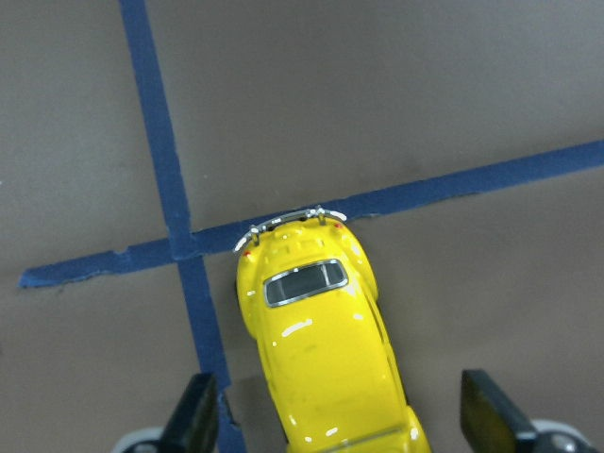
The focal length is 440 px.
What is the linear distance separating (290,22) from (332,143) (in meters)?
0.052

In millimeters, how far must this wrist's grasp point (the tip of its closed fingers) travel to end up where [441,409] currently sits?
42

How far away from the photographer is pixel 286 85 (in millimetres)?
173

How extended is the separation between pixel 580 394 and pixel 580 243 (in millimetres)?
57

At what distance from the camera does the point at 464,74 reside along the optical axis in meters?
0.173

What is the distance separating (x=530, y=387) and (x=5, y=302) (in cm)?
20.4

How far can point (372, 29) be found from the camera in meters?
0.175

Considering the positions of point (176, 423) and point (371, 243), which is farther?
point (371, 243)

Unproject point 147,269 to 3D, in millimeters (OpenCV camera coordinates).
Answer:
(-60, 17, 169)

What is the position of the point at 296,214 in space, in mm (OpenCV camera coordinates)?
(-3, -4, 164)

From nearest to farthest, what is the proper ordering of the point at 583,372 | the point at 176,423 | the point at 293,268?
the point at 176,423
the point at 293,268
the point at 583,372

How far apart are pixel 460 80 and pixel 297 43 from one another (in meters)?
0.066

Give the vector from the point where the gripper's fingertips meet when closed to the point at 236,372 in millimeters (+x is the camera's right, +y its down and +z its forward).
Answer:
(-37, -2, 7)

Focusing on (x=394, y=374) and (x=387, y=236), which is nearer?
(x=394, y=374)

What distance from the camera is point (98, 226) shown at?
170mm

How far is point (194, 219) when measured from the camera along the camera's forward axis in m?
0.170

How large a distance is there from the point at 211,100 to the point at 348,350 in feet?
0.356

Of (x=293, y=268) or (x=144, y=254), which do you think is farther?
(x=144, y=254)

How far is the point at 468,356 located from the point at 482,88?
4.10 inches

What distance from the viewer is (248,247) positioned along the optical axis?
15.7 centimetres

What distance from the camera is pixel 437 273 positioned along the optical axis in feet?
0.552

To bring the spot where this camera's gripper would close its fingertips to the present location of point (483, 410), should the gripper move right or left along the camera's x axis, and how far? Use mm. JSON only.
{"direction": "right", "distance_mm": 42}

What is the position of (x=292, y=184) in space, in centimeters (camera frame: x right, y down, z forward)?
(-0.5, -1.6, 17.1)

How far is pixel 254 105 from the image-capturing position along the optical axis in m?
0.173

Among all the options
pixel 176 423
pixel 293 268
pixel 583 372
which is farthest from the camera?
pixel 583 372

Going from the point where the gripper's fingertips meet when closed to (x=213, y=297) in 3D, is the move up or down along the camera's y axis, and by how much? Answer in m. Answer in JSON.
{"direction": "up", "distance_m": 0.030}

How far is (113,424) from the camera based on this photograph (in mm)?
166
